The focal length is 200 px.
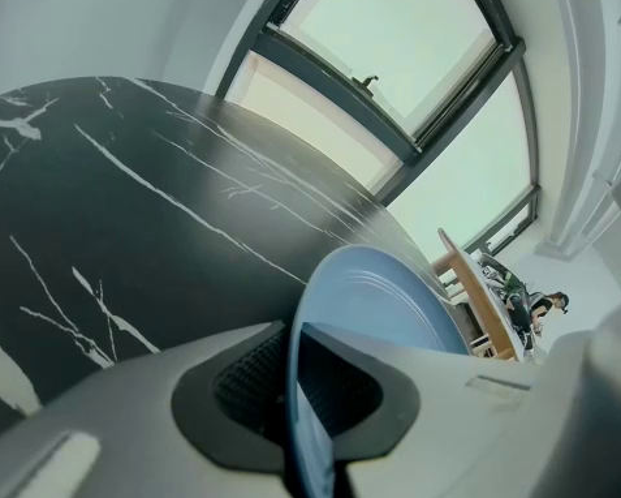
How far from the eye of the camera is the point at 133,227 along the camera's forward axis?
0.300 ft

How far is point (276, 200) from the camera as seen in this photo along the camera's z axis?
0.21 m

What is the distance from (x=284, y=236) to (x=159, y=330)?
4.86 inches

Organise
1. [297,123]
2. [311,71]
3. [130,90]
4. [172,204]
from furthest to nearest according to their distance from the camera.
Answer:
[297,123]
[311,71]
[130,90]
[172,204]

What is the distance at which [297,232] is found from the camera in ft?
0.64

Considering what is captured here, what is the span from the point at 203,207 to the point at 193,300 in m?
0.08

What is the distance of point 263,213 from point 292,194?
6.9 cm

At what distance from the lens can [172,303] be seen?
0.287 ft

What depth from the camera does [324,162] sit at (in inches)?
16.71

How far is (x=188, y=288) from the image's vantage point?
98mm

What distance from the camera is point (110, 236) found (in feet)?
0.26

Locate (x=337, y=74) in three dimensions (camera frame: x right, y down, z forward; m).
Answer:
(0.113, -0.607, 0.541)

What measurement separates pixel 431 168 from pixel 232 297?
1.25 metres

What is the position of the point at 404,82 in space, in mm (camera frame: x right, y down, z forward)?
(428, -700, 643)

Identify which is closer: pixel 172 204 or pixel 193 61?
pixel 172 204

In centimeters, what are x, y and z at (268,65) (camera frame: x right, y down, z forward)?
(-12.9, -62.5, 49.6)

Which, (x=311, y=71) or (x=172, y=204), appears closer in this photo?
(x=172, y=204)

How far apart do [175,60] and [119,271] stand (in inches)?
16.95

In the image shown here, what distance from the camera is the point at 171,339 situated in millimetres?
78

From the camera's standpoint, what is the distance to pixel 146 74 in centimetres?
22.2

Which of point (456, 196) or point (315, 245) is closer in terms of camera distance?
point (315, 245)

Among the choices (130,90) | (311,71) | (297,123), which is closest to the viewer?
(130,90)

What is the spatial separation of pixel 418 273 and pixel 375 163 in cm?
75.7
